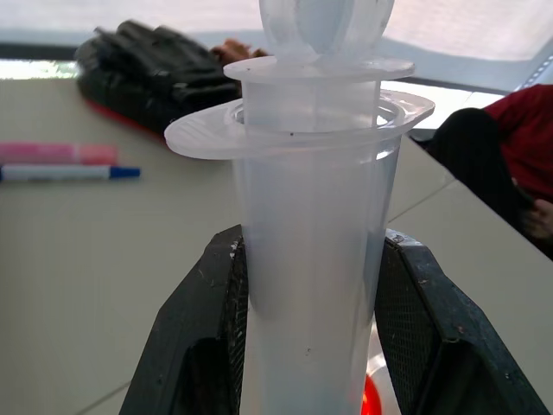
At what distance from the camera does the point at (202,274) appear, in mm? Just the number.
72
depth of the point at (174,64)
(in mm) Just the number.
427
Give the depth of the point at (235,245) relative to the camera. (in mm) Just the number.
82
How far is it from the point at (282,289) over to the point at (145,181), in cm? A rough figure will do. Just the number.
34
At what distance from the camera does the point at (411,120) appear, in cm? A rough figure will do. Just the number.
7
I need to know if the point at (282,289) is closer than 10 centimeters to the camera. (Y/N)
Y.
